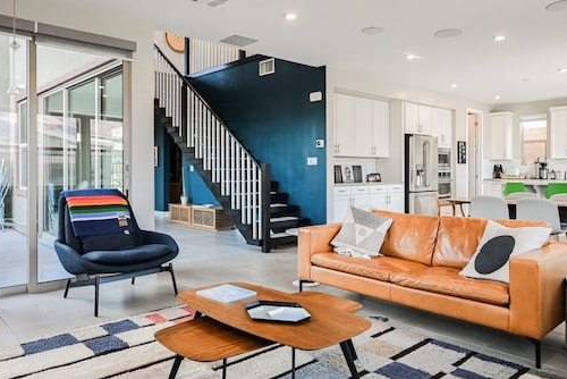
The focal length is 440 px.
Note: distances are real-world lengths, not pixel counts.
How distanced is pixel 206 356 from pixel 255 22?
3846 millimetres

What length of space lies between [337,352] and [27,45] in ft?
13.0

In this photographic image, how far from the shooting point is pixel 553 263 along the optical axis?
2686mm

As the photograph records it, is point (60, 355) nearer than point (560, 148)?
Yes

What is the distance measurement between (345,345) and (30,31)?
396cm

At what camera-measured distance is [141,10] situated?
14.5 ft

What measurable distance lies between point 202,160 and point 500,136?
7.21 meters

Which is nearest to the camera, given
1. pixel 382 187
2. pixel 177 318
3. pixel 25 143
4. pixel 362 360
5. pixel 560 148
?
pixel 362 360

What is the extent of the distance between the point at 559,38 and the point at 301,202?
4.21 m

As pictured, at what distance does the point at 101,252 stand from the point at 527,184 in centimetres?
868

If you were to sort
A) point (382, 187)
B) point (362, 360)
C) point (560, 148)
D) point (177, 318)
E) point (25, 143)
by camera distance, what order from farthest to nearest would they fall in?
point (560, 148), point (382, 187), point (25, 143), point (177, 318), point (362, 360)

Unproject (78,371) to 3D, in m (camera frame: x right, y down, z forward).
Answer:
(-1.15, 1.02, 2.54)

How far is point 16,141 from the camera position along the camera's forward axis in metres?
4.32

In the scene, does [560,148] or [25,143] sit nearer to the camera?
[25,143]

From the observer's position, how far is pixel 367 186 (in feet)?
24.2

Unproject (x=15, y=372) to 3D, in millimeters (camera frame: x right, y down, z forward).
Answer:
(-1504, 1025, 2536)

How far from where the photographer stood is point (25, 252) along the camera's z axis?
14.0 ft

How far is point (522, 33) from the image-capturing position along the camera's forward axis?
5.03 meters

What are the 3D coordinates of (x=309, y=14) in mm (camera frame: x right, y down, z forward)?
(268, -1832, 4482)

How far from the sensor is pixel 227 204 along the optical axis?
22.1 feet

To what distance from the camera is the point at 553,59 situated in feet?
20.3

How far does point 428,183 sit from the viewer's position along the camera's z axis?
8.45 metres

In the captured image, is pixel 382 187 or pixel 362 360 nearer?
pixel 362 360
